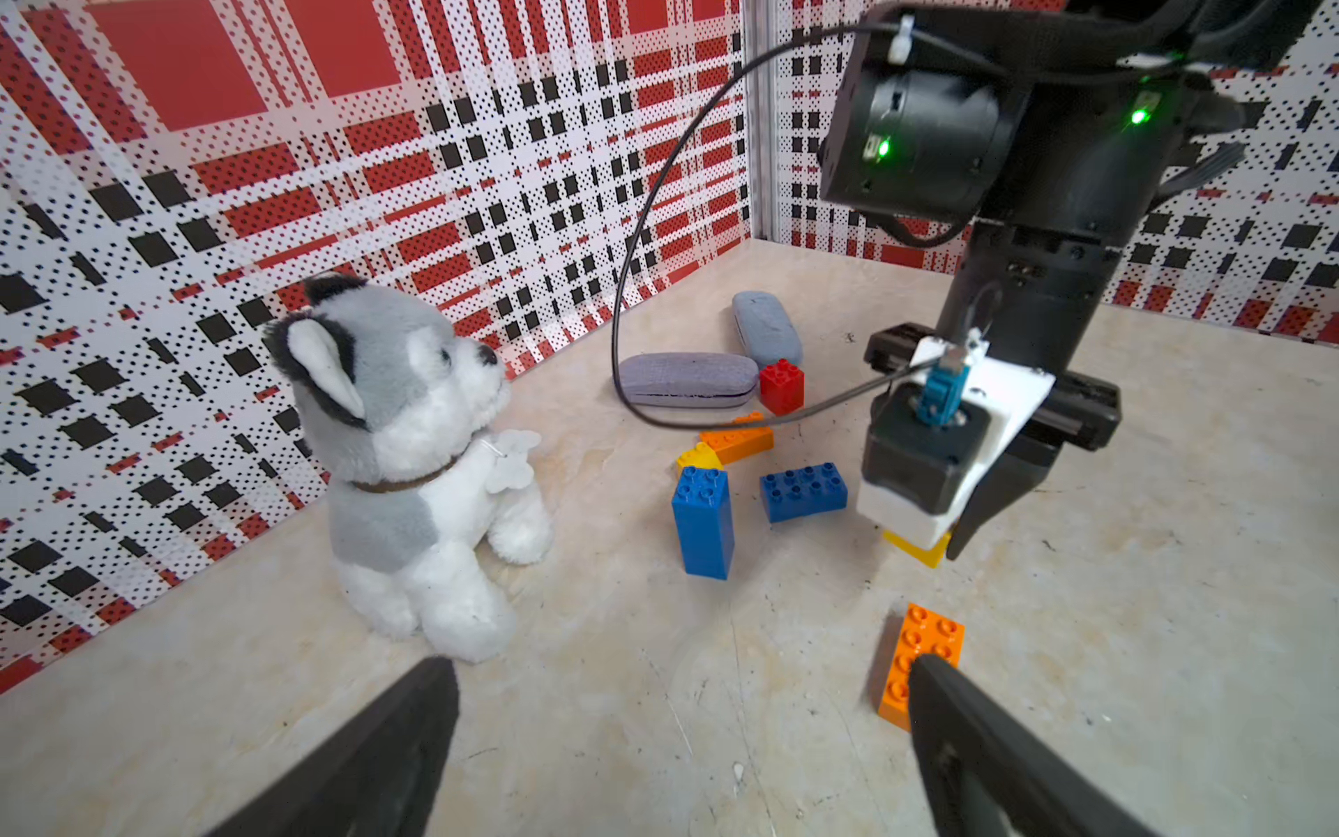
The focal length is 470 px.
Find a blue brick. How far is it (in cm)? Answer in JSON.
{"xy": [704, 521], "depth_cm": 31.4}
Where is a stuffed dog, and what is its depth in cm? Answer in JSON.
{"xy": [402, 390], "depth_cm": 25.6}
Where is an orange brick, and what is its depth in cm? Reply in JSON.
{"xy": [932, 635], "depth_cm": 28.2}
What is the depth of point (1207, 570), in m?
0.307
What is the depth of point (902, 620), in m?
0.310
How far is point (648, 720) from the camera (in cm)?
28.7
